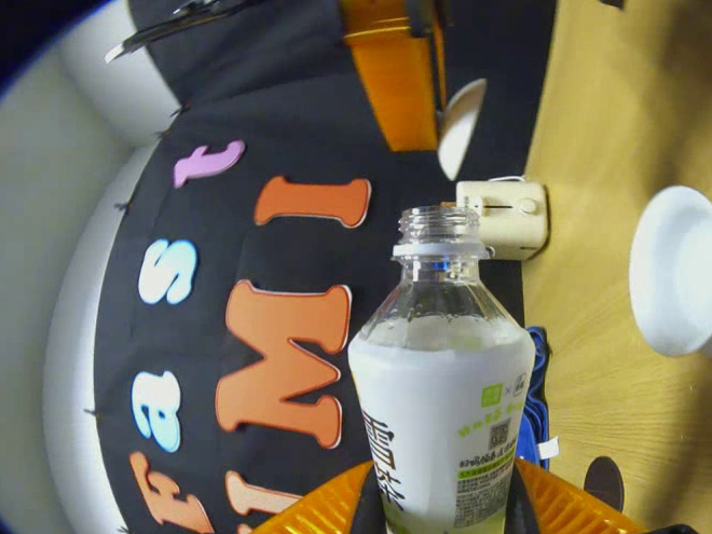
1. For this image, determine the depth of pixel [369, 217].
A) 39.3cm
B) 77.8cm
B)
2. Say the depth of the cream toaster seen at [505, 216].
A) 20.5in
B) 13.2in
A)
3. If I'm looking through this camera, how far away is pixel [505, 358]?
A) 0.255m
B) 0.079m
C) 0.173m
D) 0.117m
B)
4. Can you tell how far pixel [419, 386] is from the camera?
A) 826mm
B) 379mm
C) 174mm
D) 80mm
D)
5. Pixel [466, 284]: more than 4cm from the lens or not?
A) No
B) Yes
B)
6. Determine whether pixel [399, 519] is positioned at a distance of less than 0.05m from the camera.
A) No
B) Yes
A)
